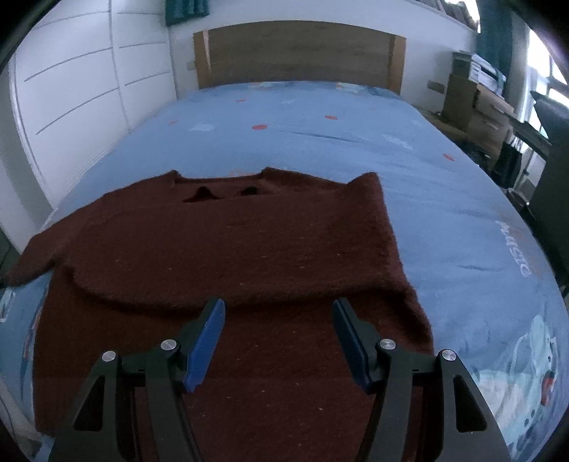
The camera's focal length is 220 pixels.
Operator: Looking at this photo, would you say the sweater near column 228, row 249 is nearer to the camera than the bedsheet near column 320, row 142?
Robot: yes
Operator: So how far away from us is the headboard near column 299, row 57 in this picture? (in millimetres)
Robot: ~1084 mm
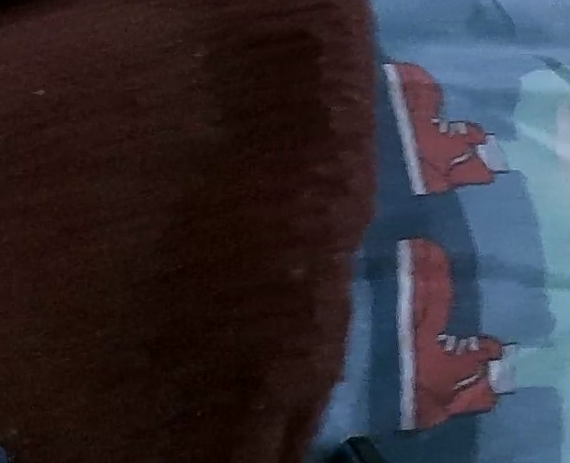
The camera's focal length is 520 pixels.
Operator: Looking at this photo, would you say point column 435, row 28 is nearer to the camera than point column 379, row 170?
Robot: no
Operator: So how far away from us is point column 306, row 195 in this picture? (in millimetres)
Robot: ~112 mm
